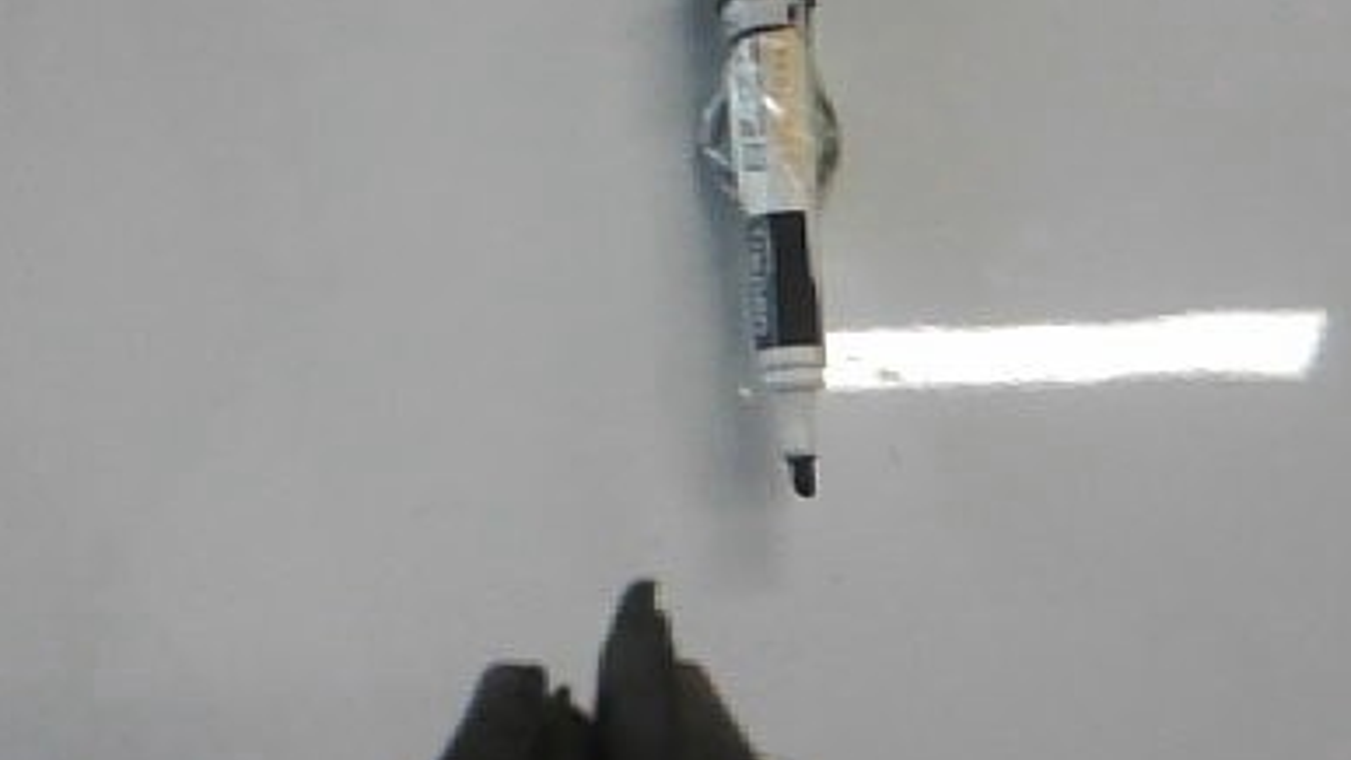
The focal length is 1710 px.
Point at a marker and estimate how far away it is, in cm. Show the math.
Pixel: (775, 138)
Edges: (719, 169), (827, 169)
Apparent size = 827 - 719 = 108 px
Real size ≈ 2.4 cm
Depth = focal length × real size / apparent size = 1710 × 2.4 / 108 = 38.0 cm
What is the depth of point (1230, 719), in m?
0.37
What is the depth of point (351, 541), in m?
0.38
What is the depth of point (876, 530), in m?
0.37
